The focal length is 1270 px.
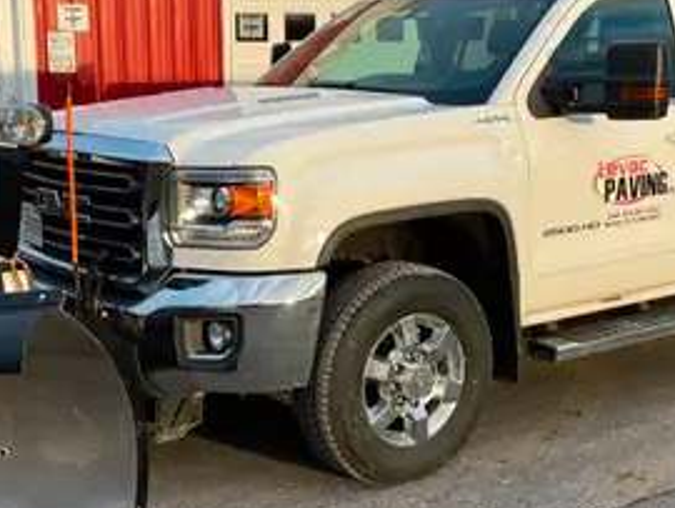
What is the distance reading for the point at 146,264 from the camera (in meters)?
4.50

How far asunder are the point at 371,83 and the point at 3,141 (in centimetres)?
166

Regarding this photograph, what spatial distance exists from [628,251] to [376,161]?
1.46 m

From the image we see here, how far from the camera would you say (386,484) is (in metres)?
4.83

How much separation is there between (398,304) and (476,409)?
657mm

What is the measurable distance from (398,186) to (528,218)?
69 centimetres

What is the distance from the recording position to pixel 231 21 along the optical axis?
12829 millimetres

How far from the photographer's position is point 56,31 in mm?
11716

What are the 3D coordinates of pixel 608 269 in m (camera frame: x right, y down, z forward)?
(1.16, 0.07, 5.44)

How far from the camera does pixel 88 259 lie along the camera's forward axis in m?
4.77

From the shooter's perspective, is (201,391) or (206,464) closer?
(201,391)

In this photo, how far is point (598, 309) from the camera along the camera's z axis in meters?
5.51

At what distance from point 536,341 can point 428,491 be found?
0.87m

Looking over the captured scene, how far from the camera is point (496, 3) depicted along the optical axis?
569 cm

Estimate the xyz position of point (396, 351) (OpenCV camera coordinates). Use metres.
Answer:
(0.22, 0.37, 4.78)

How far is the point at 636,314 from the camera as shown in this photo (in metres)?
5.82

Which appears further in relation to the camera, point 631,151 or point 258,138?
point 631,151

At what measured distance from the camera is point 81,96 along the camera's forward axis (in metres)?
12.0

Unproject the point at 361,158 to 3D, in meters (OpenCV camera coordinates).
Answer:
(0.09, -0.34, 4.58)

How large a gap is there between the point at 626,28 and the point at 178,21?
7.51m
